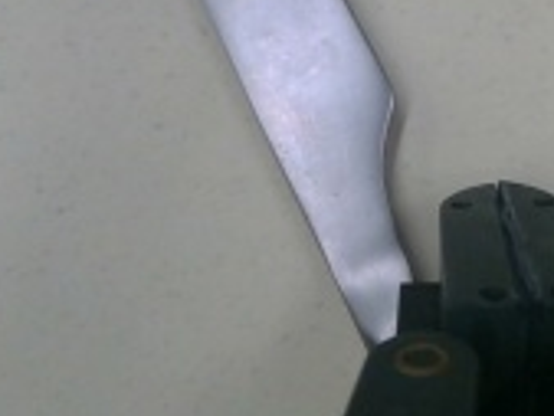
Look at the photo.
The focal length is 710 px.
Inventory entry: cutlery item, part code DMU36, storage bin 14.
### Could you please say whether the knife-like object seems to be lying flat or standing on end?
It seems to be lying flat on the surface.

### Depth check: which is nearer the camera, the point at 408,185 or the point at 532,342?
It looks like the point at 532,342 is nearer.

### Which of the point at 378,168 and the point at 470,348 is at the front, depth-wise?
It's the point at 470,348.

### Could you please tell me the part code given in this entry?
DMU36

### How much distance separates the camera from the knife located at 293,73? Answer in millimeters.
Maybe 119 mm.

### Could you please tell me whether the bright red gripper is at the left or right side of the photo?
The gripper is at the lower right, but it is dark, nearly black, rather than bright red.

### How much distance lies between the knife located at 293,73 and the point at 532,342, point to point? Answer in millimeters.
66 mm or so.

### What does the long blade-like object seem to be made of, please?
It seems to be made of metal.

